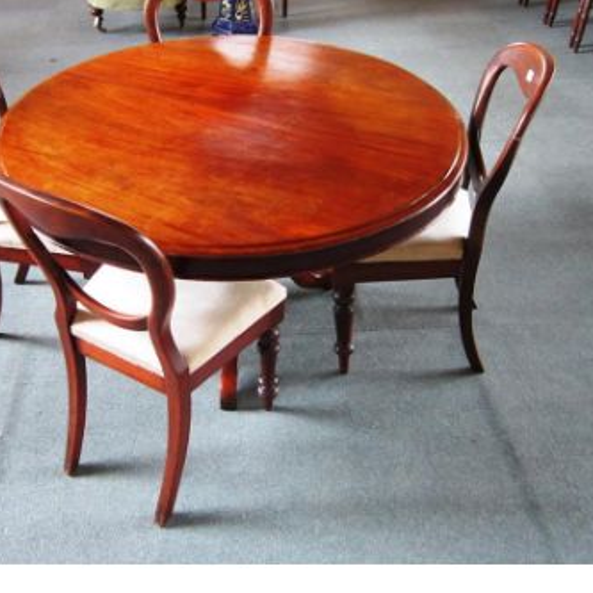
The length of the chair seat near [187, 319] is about 0.51 m.
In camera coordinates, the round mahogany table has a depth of 2.30 m.
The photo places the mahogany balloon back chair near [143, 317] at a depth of 2.11 m.
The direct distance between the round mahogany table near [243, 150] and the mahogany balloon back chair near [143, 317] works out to 0.49 m.
